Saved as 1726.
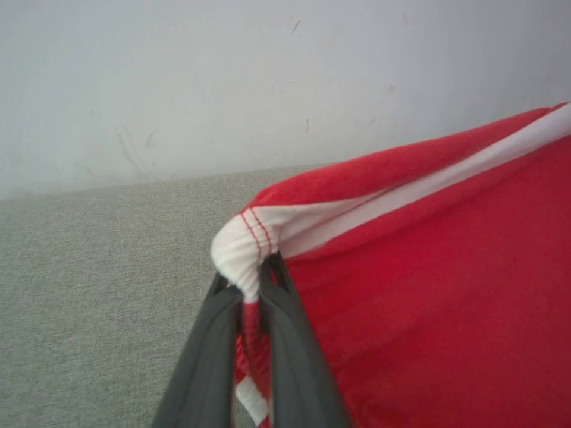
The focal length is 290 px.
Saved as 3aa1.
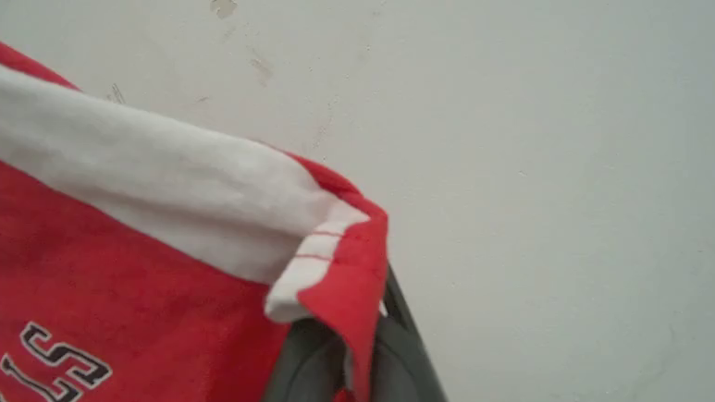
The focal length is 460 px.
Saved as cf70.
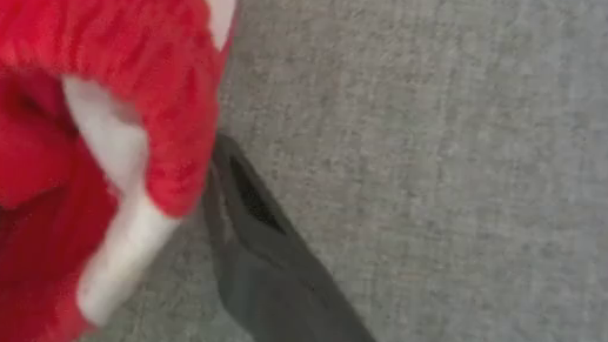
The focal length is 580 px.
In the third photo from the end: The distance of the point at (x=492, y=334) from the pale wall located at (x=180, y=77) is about 39 centimetres.
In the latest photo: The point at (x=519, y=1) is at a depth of 11 centimetres.
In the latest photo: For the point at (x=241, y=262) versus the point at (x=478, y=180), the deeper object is the point at (x=478, y=180).
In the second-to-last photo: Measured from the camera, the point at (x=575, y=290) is 27 centimetres away.
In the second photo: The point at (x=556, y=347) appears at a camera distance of 27 centimetres.
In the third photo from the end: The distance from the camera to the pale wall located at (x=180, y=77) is 35 centimetres.
